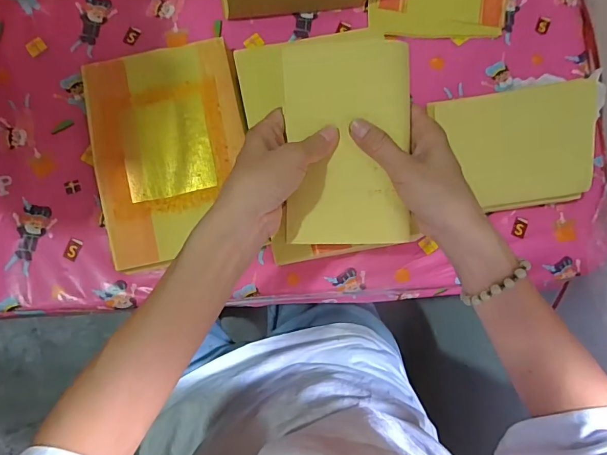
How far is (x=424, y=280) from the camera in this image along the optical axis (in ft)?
1.526

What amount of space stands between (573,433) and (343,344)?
0.305 metres

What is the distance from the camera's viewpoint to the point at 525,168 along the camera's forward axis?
482 mm

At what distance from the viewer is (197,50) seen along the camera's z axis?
462 mm

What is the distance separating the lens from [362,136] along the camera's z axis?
1.078ft

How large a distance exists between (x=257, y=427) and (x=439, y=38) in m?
0.506

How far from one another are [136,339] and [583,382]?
13.58 inches

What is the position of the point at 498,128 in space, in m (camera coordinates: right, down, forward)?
(0.232, -0.116, 0.491)

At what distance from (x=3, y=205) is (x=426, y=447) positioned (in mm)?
482

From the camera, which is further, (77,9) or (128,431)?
(77,9)

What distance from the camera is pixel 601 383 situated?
326 millimetres

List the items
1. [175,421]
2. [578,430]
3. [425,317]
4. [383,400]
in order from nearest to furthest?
[578,430]
[383,400]
[175,421]
[425,317]

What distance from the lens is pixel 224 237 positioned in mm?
281

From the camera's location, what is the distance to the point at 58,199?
0.441 m

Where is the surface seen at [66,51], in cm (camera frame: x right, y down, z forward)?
(-27.3, -20.1, 47.5)

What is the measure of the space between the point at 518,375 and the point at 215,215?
0.938 feet

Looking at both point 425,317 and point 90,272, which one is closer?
point 90,272

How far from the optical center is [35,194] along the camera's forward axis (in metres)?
0.441

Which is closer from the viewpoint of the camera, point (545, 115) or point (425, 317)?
point (545, 115)

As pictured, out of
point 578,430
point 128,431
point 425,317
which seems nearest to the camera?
point 128,431

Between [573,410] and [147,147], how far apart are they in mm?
462

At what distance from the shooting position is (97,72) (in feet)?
1.481

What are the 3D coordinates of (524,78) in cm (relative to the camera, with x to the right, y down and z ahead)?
(26.4, -17.7, 49.7)
